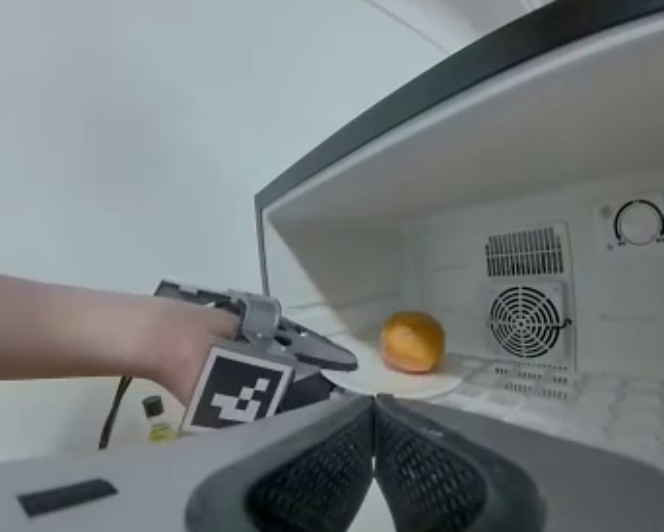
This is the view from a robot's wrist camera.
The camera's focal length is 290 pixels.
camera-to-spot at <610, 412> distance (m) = 0.14
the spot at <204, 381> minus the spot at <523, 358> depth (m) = -0.12
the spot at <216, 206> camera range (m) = 0.57
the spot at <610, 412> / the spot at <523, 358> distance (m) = 0.12
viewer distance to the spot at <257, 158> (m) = 0.62
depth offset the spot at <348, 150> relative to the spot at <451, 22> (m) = -1.02
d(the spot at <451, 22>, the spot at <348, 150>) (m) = 1.72
